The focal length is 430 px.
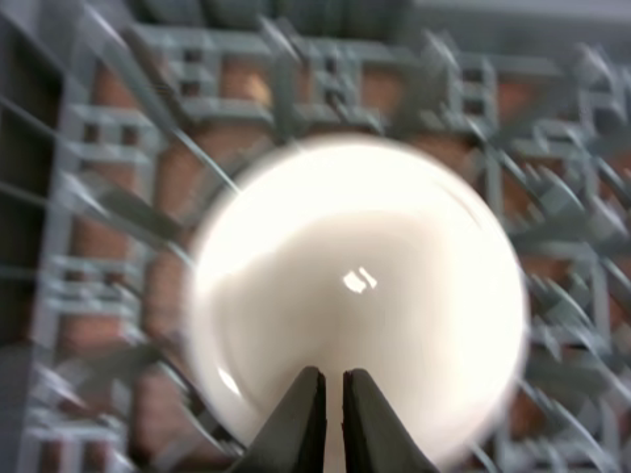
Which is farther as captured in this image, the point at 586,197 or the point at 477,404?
the point at 586,197

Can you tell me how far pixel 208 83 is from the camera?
210mm

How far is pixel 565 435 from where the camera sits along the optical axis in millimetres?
185

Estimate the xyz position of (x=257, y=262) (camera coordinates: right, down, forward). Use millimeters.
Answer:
(-16, 7, 117)

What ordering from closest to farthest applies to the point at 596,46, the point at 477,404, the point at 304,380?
the point at 304,380 < the point at 477,404 < the point at 596,46

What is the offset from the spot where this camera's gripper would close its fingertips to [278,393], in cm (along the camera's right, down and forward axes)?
(-1.4, 0.7, 1.8)

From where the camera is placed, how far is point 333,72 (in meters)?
0.204

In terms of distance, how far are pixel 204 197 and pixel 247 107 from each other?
0.163 ft

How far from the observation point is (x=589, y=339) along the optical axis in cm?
19.8

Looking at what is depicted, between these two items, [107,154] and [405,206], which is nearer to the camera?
[405,206]

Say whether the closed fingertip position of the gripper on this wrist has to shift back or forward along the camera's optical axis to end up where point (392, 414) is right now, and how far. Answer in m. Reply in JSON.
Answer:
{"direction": "back", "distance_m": 0.025}

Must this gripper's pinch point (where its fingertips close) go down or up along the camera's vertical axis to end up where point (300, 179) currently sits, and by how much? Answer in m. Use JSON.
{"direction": "up", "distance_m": 0.050}

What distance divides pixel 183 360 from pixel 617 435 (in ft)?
0.645

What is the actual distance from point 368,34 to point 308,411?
18.4cm

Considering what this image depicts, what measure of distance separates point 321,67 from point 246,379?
5.97 inches

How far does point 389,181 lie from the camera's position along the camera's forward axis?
12.0cm

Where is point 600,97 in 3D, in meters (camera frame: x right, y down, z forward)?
(0.144, -0.070, 0.207)

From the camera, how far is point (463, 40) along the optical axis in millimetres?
201

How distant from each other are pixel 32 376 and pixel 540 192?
24.1 cm

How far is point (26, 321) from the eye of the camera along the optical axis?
0.179 metres

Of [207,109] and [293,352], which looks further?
[207,109]

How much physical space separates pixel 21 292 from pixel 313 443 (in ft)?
0.521

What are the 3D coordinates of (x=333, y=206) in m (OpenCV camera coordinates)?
(0.005, -0.008, 0.118)

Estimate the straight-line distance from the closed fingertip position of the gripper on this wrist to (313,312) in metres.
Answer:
0.025

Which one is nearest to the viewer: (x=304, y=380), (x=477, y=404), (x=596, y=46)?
(x=304, y=380)

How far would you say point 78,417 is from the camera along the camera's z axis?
0.609 feet

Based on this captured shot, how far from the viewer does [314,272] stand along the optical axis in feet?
0.383
